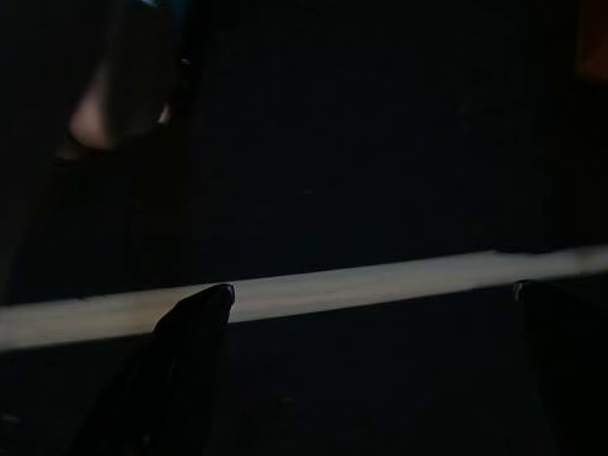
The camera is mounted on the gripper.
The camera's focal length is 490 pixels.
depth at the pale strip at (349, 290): 633 mm
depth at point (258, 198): 577 mm
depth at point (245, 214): 581 mm
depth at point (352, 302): 639 mm
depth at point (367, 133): 560 mm
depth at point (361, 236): 602 mm
